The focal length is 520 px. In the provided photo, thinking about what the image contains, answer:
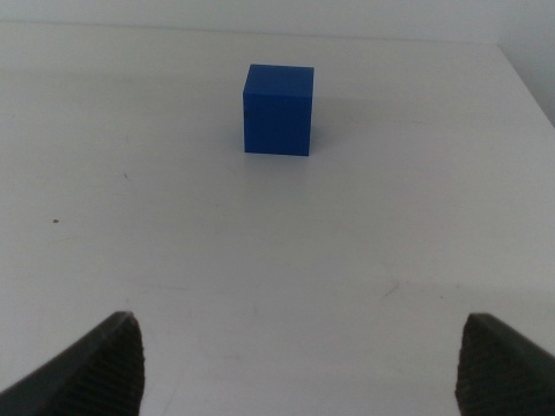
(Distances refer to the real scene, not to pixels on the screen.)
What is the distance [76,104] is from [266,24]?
0.26 metres

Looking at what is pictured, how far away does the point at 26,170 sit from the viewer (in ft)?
1.28

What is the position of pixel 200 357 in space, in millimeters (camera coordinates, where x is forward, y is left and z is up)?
(268, 39, -77)

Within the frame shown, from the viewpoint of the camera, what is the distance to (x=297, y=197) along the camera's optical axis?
0.38 m

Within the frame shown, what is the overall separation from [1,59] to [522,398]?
0.58 m

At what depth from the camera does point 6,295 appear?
29.7 cm

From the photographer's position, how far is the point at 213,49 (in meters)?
0.58

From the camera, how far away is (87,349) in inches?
3.69

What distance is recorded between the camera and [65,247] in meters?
0.33

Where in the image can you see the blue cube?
(279, 109)

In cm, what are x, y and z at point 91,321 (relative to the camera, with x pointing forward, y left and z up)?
(28.4, 10.1, -6.2)

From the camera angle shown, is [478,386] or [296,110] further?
[296,110]

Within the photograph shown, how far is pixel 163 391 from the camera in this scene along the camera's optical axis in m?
0.25

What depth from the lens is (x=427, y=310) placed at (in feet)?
0.98

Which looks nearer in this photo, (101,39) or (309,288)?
(309,288)

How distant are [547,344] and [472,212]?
4.52 inches

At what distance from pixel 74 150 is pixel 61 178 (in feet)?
0.12

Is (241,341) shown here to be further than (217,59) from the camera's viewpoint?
No
